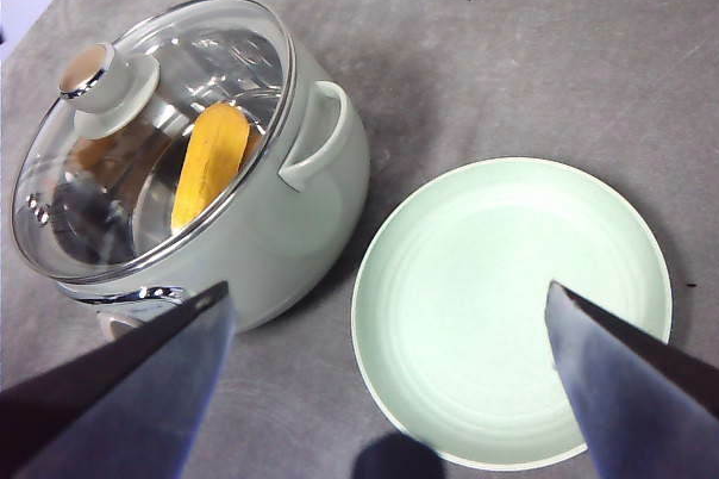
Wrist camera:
the corn at (x=220, y=132) sideways correction: 13.8 cm to the left.
lens-to-plate at (x=458, y=269) distance: 38.0 cm.
the lid at (x=99, y=175) separation from fingertips: 38.5 cm.
